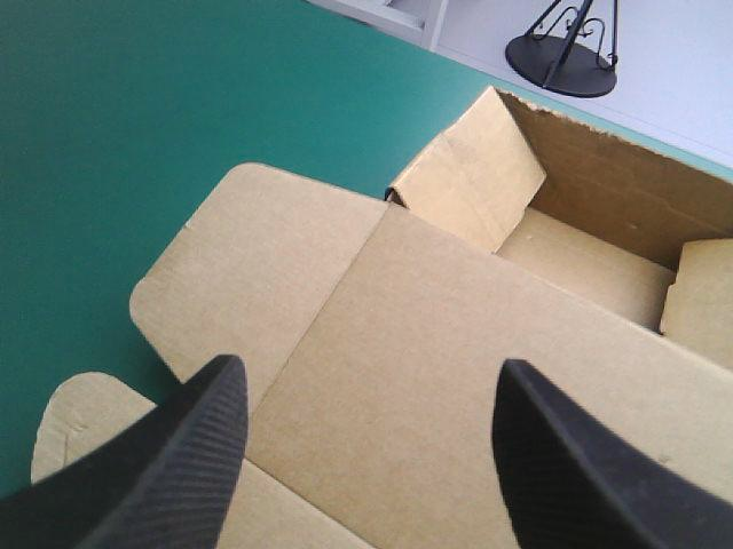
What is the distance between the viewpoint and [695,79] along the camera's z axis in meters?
2.42

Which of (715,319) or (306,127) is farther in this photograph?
(306,127)

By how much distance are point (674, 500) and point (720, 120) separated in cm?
258.6

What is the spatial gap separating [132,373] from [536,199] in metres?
0.38

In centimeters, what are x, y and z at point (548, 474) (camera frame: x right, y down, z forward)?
(3.0, 3.7, 9.2)

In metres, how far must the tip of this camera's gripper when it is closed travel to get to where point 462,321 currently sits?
0.20

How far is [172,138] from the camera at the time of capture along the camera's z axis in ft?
1.76

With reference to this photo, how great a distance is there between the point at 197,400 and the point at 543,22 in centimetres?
279.5

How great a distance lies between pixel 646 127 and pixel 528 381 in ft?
7.49

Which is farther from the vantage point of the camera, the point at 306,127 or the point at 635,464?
the point at 306,127

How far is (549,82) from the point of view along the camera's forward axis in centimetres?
219.3

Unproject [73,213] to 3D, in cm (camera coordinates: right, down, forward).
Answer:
(-23.3, -2.8, 45.7)

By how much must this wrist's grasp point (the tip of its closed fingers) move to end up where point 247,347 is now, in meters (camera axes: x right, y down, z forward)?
(-0.065, 0.022, 0.186)

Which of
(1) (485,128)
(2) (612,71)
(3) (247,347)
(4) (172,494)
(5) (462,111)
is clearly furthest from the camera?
(2) (612,71)

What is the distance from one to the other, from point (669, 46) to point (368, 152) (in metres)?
2.60

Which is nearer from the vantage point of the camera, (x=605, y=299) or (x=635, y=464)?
(x=635, y=464)

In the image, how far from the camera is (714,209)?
46.8 centimetres

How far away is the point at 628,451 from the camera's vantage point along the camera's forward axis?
85 mm

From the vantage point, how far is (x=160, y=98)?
57.7 centimetres

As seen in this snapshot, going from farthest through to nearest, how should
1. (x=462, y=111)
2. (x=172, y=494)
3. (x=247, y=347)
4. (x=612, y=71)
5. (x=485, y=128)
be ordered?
(x=612, y=71) → (x=462, y=111) → (x=485, y=128) → (x=247, y=347) → (x=172, y=494)

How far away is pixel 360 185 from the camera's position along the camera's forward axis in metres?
0.54

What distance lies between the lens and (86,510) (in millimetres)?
66

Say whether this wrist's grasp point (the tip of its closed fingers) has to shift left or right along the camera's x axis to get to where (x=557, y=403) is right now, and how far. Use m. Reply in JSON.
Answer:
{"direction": "right", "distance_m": 0.032}

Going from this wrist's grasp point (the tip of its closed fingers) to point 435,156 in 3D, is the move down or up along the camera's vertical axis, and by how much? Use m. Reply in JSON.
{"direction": "up", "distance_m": 0.098}

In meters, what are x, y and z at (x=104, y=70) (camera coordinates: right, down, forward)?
(-0.271, -0.185, 0.595)

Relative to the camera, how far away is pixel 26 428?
1.110ft
